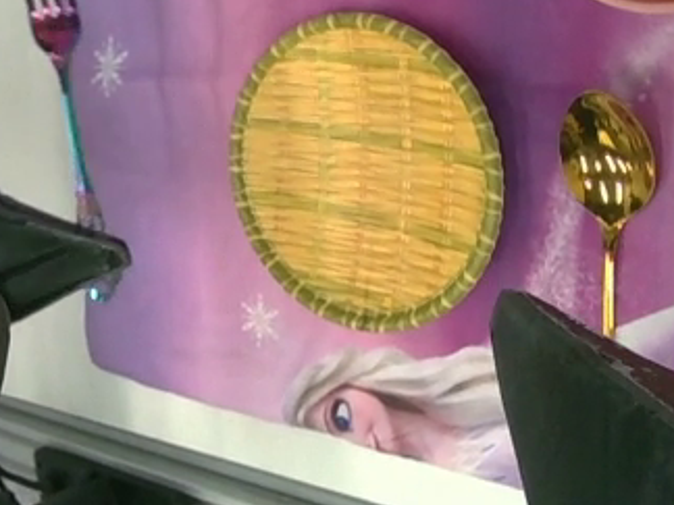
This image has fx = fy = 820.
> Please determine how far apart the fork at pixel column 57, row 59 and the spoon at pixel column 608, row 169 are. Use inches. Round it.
about 17 in
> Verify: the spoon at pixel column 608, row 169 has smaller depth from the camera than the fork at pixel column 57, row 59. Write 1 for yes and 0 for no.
1
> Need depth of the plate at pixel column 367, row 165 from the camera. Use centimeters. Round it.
about 46 cm
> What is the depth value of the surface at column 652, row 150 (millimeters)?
about 370 mm
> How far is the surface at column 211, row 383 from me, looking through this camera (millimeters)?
about 586 mm
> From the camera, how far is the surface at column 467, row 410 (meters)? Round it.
about 0.47 m
